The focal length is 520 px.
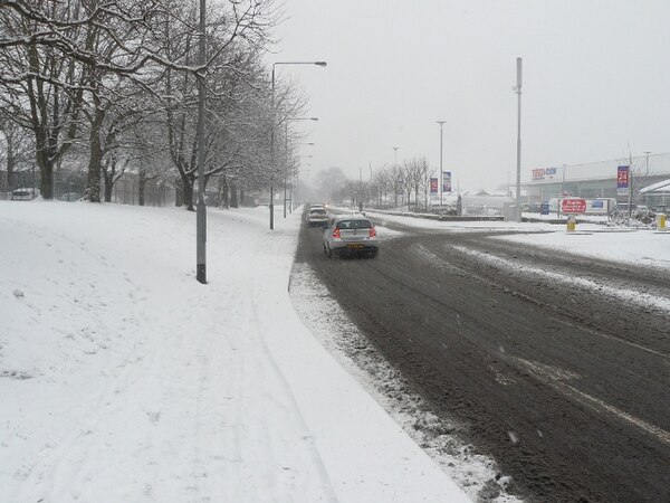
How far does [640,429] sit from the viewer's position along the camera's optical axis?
14.5 ft

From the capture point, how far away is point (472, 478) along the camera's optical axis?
375 centimetres

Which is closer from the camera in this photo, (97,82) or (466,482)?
(466,482)

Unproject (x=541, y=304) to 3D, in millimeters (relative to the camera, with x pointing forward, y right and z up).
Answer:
(9898, 3905, -1005)

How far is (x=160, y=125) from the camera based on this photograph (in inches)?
1015

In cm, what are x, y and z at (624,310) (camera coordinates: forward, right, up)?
(930, 516, -104)

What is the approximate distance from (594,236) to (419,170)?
160ft

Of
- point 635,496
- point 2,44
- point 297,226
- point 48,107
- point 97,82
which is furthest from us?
point 297,226

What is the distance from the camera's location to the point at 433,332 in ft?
26.0

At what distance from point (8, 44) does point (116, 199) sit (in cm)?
4064

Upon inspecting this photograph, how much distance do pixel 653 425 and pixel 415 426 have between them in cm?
204

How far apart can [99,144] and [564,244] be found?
20017 mm

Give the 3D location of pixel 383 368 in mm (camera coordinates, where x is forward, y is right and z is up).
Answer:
(6250, 581, -1396)

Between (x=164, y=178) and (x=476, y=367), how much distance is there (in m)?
36.3

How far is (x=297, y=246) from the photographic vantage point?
76.1ft

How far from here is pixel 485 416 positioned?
4.82 metres

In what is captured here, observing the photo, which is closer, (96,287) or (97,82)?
(96,287)

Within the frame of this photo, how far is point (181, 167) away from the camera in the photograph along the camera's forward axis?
2795cm

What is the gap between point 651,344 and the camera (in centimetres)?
700

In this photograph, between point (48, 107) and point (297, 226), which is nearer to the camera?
point (48, 107)

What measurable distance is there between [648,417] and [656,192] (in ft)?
231

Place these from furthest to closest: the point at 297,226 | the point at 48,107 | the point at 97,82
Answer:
1. the point at 297,226
2. the point at 48,107
3. the point at 97,82

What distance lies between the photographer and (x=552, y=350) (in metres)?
6.86
